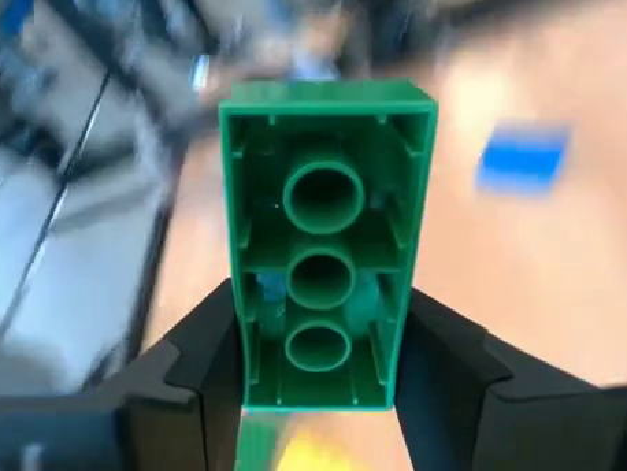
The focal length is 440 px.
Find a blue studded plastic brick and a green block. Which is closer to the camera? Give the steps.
Blue studded plastic brick: pixel (523, 155), depth ≈ 42.2 cm
Green block: pixel (327, 141), depth ≈ 7.8 cm
Comparison: 7.8 < 42.2
Answer: green block
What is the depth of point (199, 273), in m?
0.54
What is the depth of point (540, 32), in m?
0.50
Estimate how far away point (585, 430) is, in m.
0.04
